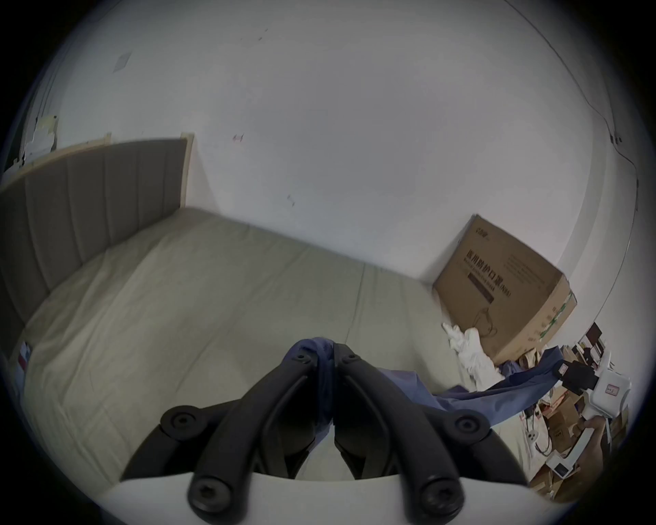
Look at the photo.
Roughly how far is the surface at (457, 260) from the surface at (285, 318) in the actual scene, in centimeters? 94.9 cm.
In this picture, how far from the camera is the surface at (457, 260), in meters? 0.921 m.
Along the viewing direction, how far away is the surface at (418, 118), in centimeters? 64.3 cm.
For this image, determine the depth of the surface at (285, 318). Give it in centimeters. 48.8 cm.
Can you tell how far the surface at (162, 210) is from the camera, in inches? 25.8 in.
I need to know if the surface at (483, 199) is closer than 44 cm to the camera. No.
